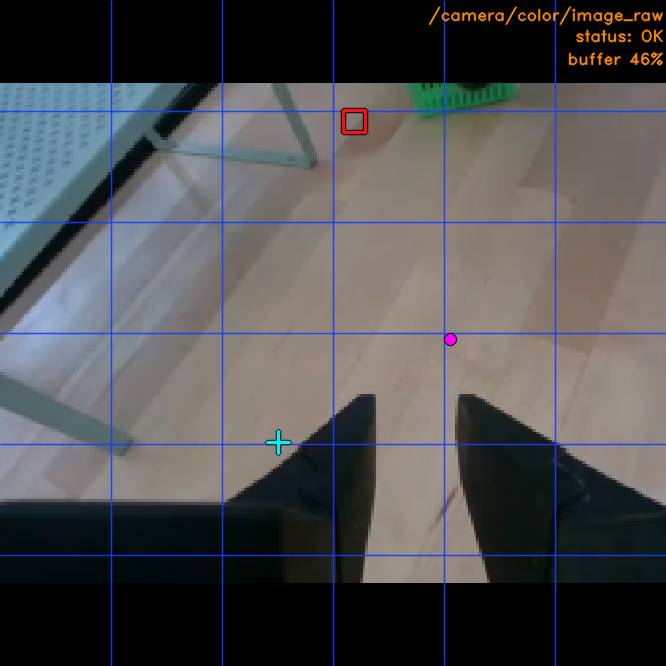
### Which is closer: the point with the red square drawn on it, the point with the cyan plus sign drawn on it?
the point with the cyan plus sign drawn on it

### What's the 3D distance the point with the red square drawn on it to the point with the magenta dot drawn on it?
283 mm

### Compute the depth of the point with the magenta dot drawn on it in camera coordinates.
310 mm

